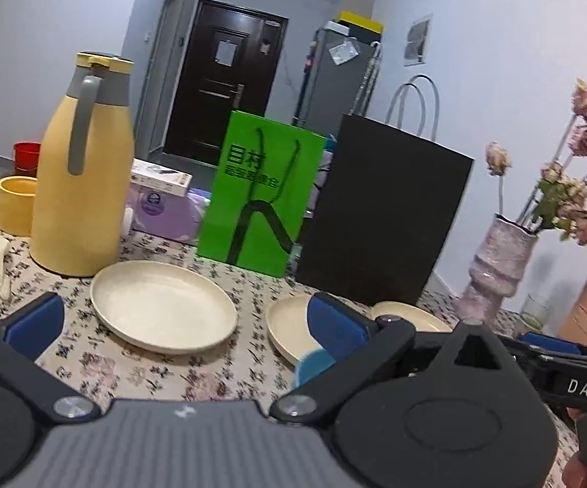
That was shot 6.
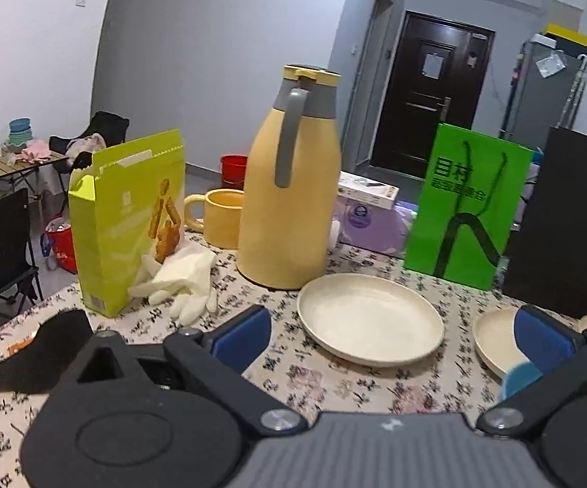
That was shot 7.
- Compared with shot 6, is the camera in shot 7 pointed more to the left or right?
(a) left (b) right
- (a) left
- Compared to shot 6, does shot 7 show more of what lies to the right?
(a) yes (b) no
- (b) no
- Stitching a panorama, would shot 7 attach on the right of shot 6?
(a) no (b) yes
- (a) no
